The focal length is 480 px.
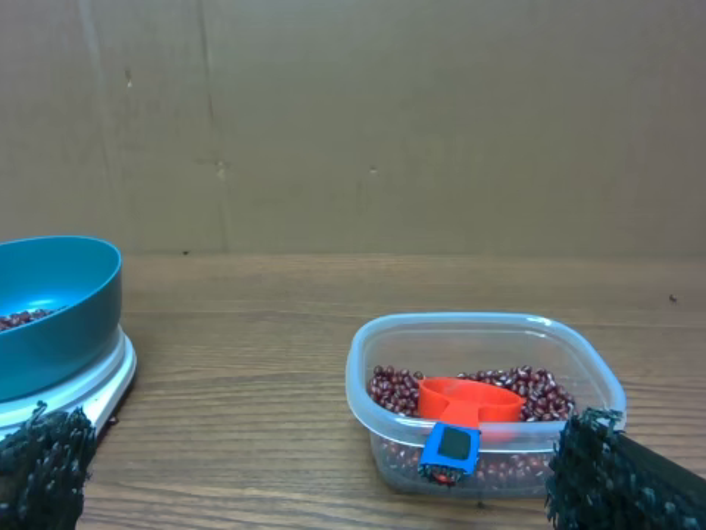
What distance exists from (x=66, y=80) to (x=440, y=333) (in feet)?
1.738

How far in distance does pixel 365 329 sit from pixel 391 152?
0.306 m

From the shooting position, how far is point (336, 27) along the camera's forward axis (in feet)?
1.710

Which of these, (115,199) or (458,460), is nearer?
(458,460)

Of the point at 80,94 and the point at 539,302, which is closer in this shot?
the point at 539,302

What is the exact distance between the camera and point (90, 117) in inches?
22.46

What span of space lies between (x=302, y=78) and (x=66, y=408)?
0.410m

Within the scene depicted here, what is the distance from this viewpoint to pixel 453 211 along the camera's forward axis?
23.87 inches

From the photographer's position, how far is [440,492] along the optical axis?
0.958 feet

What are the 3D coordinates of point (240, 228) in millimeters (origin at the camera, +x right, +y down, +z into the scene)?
(-149, -48, 627)

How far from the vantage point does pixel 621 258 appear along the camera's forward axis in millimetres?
622

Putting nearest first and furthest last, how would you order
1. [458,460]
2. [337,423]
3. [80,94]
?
[458,460] → [337,423] → [80,94]

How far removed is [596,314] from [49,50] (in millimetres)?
677

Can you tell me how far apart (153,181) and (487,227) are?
1.418 ft

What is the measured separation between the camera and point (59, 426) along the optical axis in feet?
0.267

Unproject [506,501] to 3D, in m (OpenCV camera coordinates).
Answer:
(0.094, 0.145, 0.297)

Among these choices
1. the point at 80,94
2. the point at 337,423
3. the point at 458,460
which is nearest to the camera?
the point at 458,460

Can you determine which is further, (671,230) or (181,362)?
(671,230)

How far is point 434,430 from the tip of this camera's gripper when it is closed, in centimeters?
15.0

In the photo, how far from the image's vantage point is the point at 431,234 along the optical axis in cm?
62.1

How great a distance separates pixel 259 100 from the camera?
556 mm

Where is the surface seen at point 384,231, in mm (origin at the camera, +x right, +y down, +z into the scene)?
(40, -43, 621)

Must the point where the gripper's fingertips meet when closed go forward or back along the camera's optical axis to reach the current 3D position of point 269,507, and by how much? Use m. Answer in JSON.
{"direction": "forward", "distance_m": 0.196}

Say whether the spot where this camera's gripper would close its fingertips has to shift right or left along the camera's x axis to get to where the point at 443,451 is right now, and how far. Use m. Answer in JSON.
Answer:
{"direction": "right", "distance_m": 0.044}

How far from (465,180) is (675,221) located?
0.874 feet

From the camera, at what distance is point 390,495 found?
30.0 cm

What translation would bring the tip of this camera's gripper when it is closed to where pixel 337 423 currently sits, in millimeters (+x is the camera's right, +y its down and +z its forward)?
(-7, 84, 262)
